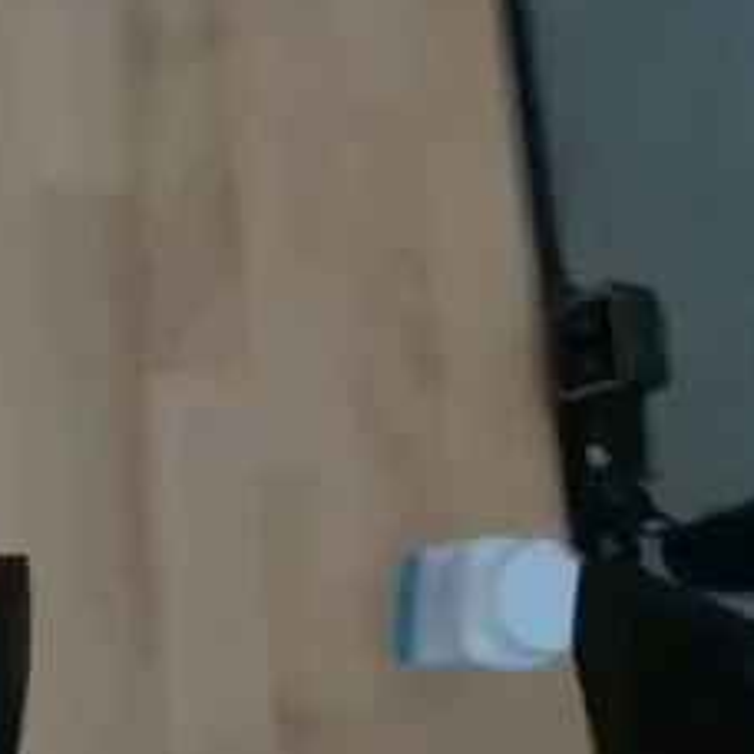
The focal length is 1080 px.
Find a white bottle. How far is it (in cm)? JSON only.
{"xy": [484, 613], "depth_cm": 39.1}
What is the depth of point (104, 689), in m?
0.407
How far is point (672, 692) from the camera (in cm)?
8.8
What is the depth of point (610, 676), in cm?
10.0
